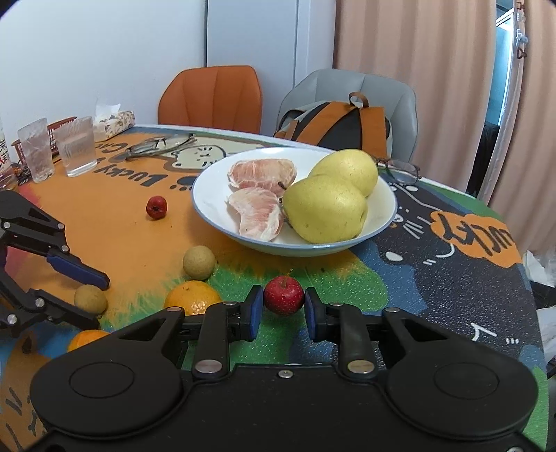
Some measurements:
From this vantage point, how far off is pixel 270,109 in mm? Digits only.
1055
More than 660 mm between the camera and pixel 259,56? Reply YES or NO.
YES.
What's the camera depth reading for pixel 194,328 in mm? Digits only.
95
Is the camera more than 94 mm away from pixel 214,366? Reply YES or NO.
NO.
Given pixel 279,104 and pixel 201,226, return the one closer to the camera.
pixel 201,226
What is the depth value of pixel 336,285 in mm? Digits only.
201
